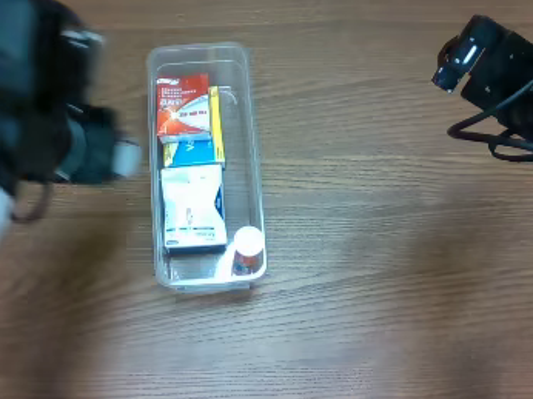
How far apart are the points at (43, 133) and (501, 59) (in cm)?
37.5
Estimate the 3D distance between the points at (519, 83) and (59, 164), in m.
0.374
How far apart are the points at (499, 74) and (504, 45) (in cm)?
2.4
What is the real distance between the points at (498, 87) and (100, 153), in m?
0.338
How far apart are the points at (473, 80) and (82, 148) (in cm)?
33.1
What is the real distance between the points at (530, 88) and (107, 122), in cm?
34.1
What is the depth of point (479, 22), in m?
0.595
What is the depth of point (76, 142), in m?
0.568
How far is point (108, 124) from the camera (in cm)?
58.9
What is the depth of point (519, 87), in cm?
56.5
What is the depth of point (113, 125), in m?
0.588
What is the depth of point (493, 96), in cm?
59.4
